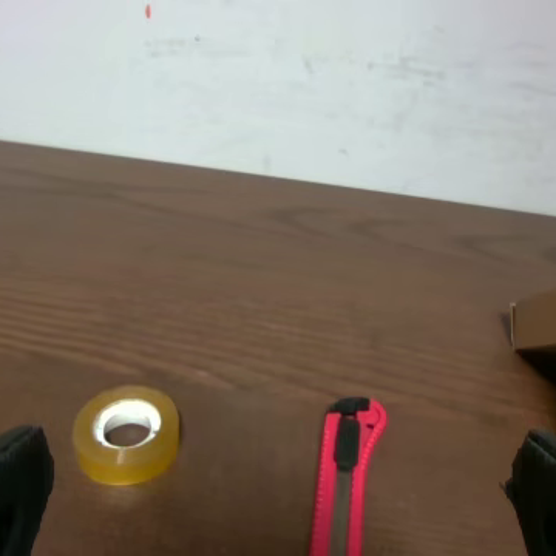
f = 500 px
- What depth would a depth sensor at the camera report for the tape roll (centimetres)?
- 28.9 centimeters
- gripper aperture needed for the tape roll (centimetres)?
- 5.5 centimeters
